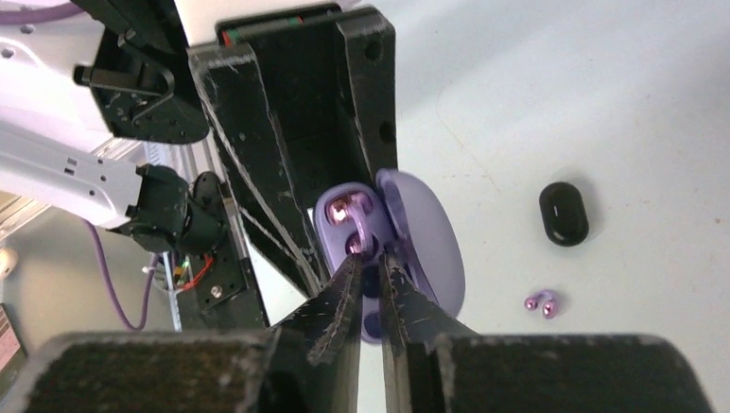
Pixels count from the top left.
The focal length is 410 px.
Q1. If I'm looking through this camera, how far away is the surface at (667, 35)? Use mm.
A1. 438 mm

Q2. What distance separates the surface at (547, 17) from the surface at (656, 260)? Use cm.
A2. 31.8 cm

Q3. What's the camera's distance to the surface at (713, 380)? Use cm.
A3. 31.9 cm

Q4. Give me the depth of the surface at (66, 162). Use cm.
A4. 39.3 cm

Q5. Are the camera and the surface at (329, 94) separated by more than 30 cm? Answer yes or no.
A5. no

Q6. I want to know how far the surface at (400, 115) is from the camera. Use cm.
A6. 53.0 cm

